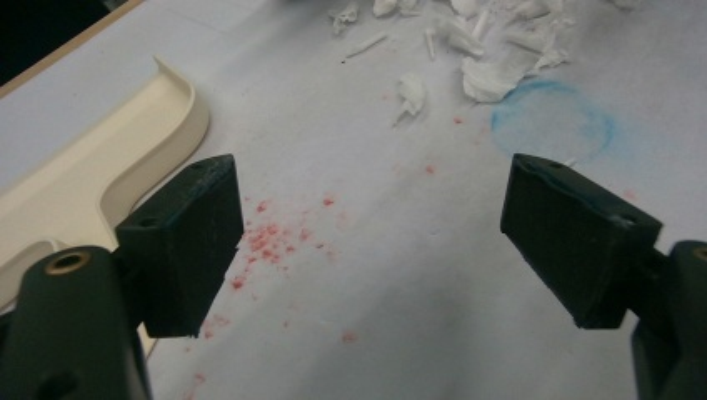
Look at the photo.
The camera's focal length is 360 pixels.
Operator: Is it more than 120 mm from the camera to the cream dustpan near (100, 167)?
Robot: Yes.
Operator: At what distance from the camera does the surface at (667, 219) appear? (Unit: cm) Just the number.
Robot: 11.8
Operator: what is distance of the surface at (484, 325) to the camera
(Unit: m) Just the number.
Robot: 0.115
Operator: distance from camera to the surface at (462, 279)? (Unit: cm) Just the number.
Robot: 12.5
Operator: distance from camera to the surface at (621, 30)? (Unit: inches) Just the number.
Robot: 6.6
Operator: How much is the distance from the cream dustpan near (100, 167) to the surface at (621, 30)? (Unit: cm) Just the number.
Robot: 28.7
